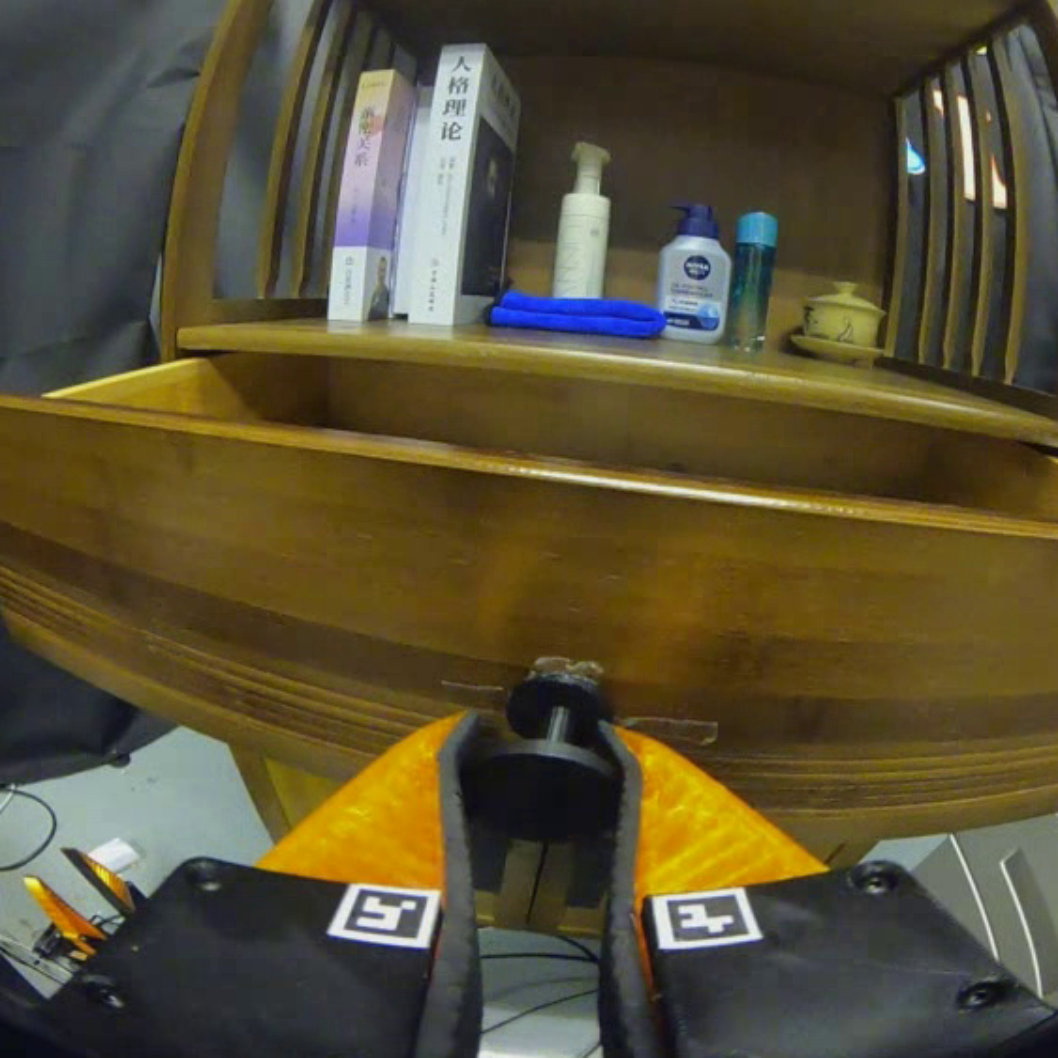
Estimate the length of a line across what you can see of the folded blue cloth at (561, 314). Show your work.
Physical size ≈ 13.2 cm
Endpoints: (491, 309), (665, 322)
Size in pixels = sqrt((665 - 491)^2 + (322 - 309)^2) = 174 px
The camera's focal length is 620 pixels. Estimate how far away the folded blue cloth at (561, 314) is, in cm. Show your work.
Distance from the camera = focal length * physical size / size in pixels = 620 * 13.2 / 174 = 47.0 cm
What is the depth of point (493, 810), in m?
0.110
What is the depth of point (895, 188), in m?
0.495
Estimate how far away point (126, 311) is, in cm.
67.3
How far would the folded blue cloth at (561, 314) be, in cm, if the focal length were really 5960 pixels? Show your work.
Distance from the camera = focal length * physical size / size in pixels = 5960 * 13.2 / 174 = 452.1 cm
